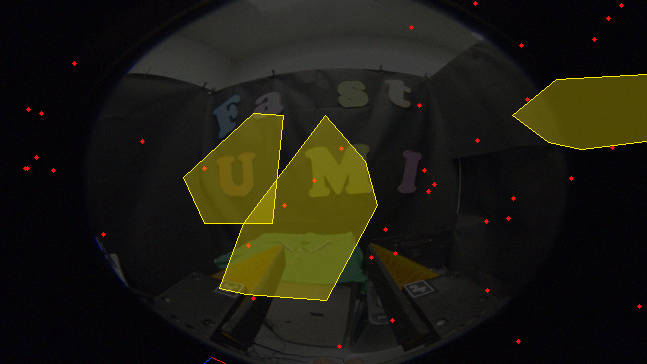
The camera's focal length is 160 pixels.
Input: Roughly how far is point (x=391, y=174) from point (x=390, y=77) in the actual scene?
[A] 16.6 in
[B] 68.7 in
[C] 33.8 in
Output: C
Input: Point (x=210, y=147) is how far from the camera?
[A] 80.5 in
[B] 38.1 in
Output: B
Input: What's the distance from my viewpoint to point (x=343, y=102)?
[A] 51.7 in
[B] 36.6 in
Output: B
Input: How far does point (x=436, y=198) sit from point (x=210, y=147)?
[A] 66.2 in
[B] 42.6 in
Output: A
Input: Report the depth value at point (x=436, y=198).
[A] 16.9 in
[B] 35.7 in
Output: B
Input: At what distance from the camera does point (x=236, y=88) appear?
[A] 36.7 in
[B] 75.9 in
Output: A
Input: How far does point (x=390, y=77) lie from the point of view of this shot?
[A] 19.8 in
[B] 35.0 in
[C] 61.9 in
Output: B
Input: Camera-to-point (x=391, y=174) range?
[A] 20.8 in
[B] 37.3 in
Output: B
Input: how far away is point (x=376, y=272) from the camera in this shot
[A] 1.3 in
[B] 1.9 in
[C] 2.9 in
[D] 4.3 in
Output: D
